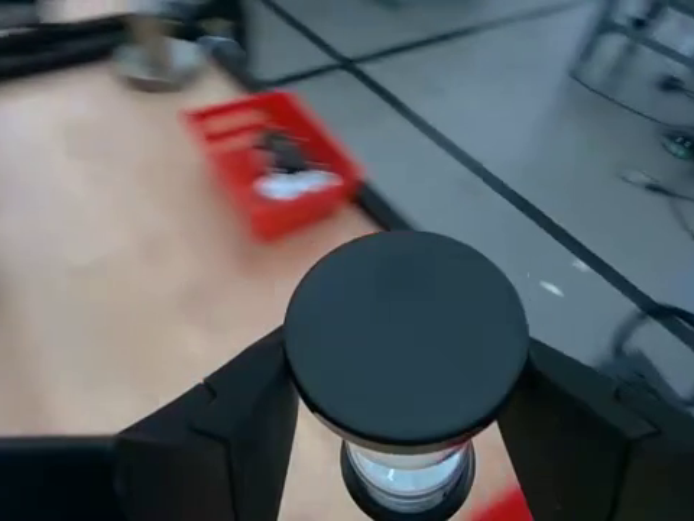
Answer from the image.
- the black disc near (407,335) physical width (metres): 0.043
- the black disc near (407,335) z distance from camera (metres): 0.084
